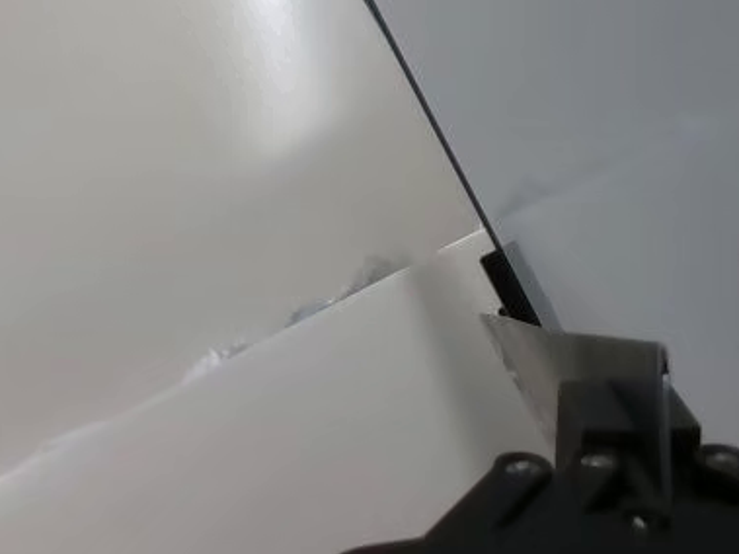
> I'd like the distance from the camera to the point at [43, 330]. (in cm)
About 135.8cm.
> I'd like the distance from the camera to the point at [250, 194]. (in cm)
About 137.1cm.
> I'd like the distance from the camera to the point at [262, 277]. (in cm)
About 134.3cm.
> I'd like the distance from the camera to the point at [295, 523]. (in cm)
About 112.0cm.
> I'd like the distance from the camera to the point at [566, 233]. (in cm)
About 67.0cm.
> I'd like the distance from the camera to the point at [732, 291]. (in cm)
About 44.6cm.
